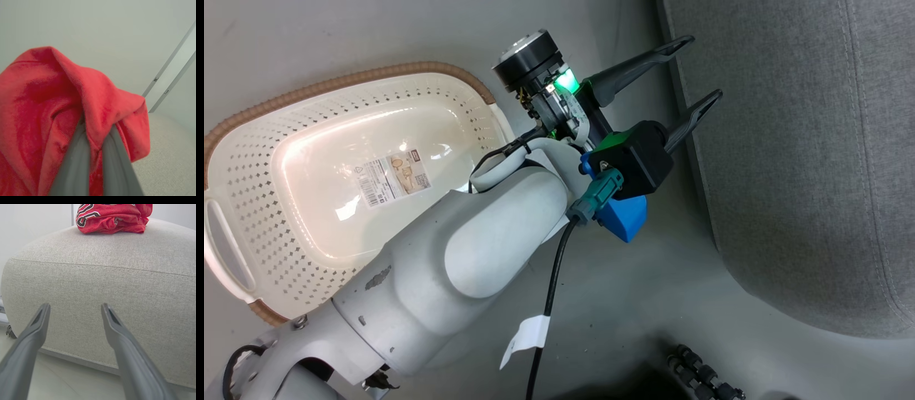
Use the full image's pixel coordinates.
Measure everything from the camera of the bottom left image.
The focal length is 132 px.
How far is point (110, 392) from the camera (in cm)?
35.2
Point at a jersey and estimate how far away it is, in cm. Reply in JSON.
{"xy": [112, 217], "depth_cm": 26.1}
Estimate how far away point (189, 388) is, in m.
0.254
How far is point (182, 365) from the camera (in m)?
0.222
